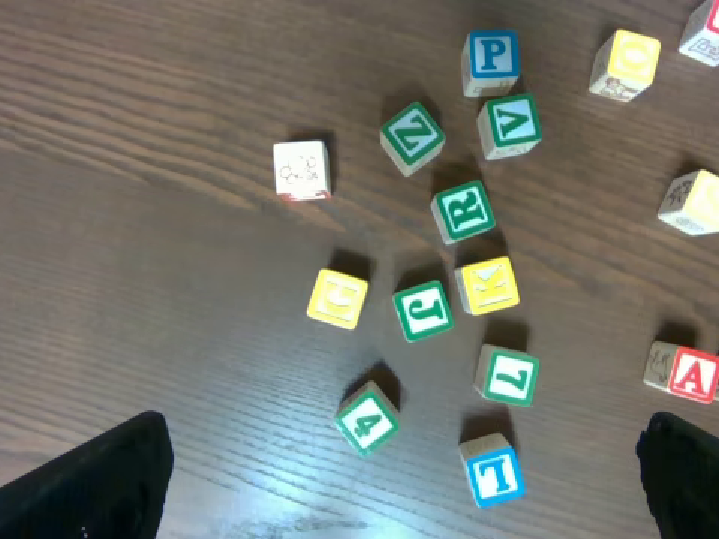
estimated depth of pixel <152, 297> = 0.33 metres
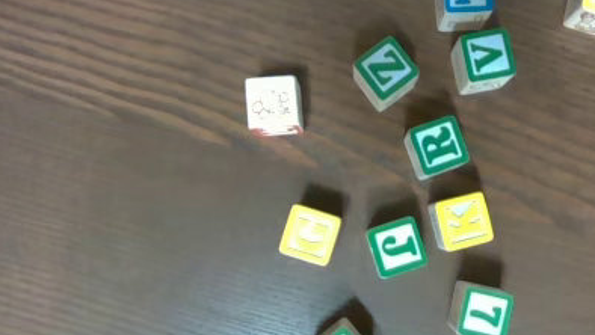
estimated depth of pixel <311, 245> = 0.29 metres
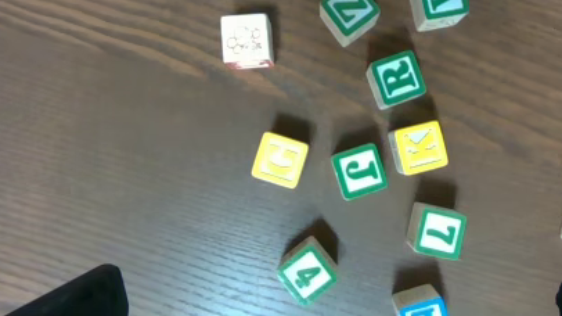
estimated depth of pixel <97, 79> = 0.33 metres
